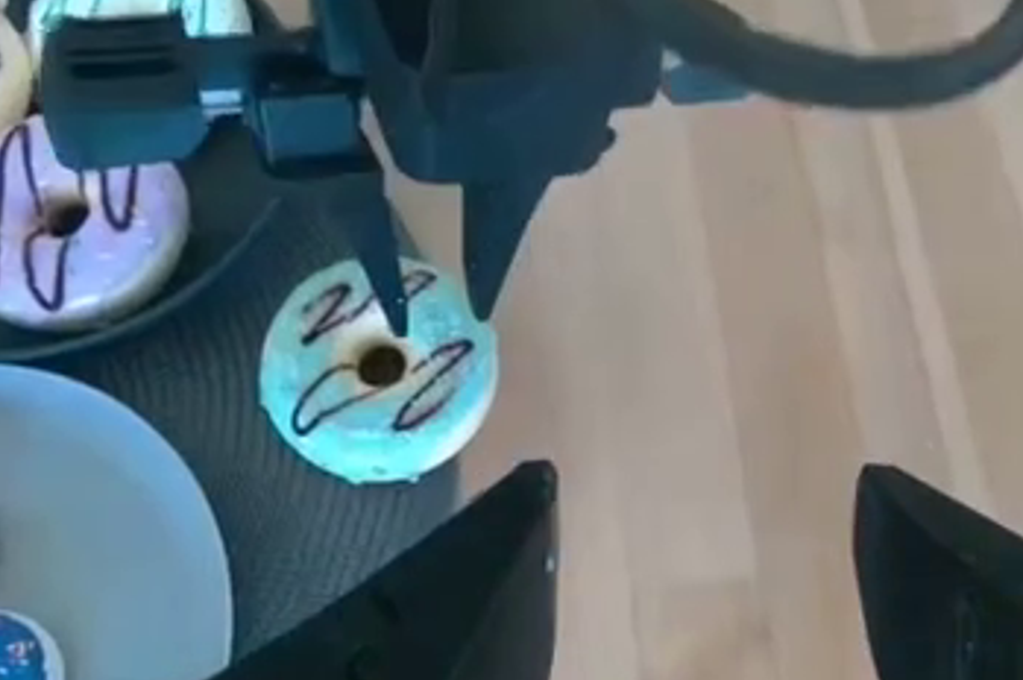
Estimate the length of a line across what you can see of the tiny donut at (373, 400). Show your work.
Physical size ≈ 8.0 cm
Edges: (296, 289), (458, 451)
Size in pixels = √((458 - 296)² + (451 - 289)²) = 229 px
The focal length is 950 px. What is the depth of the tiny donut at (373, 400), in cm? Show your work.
Depth = focal length · physical size / size in pixels = 950 · 8.0 / 229 = 33.2 cm
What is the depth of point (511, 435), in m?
0.36
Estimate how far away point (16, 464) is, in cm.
33.0
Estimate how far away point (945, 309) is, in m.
0.40
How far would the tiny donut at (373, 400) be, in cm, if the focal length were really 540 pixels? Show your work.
Depth = focal length · physical size / size in pixels = 540 · 8.0 / 229 = 18.9 cm
